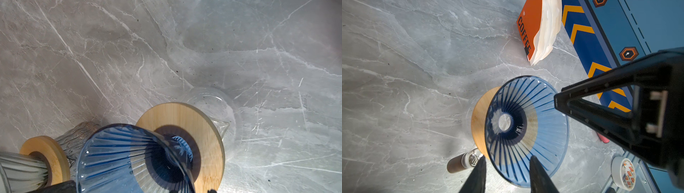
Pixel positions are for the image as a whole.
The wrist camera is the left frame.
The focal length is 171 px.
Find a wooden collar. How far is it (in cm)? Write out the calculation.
Pixel: (206, 138)
Opposite edges: (159, 104), (220, 182)
Size in the image = √((220 − 159)² + (182 − 104)²) = 99 px
Physical size ≈ 8.7 cm
Distance = focal length × physical size / size in the image = 171 × 8.7 / 99 = 15.0 cm
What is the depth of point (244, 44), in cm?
25.3
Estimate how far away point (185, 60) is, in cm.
28.6
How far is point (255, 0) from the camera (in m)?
0.245
